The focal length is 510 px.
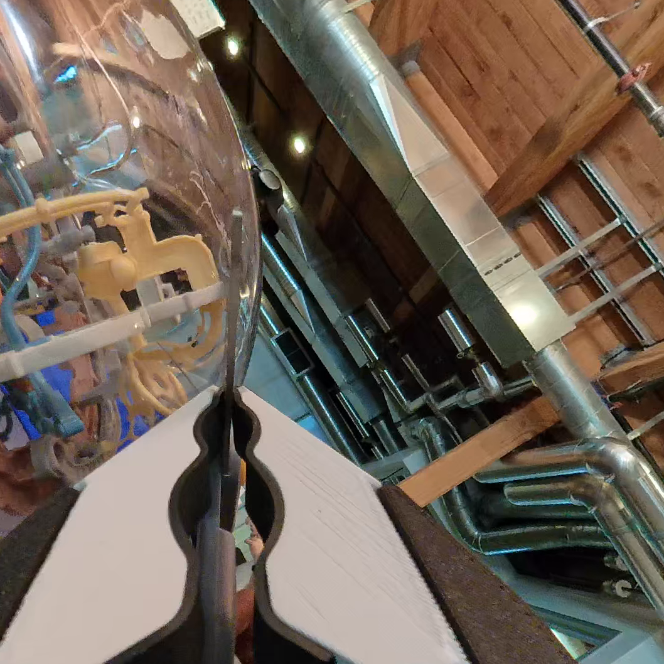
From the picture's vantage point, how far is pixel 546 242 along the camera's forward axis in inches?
144.85

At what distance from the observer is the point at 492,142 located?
375.6cm

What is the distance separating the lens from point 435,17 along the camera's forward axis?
146.11 inches

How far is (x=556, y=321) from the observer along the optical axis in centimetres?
293.4

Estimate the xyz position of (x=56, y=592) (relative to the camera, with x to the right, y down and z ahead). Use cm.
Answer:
(-4.0, 3.7, 6.1)

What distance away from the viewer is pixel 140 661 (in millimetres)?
55

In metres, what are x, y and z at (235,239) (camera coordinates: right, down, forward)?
(-0.021, -0.018, 0.111)

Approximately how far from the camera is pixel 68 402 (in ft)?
0.387

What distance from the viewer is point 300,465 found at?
9.8 centimetres

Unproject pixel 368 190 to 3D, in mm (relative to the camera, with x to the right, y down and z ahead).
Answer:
(223, -1065, 4589)

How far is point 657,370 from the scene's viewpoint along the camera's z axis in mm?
2949

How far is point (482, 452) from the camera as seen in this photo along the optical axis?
125.01 inches
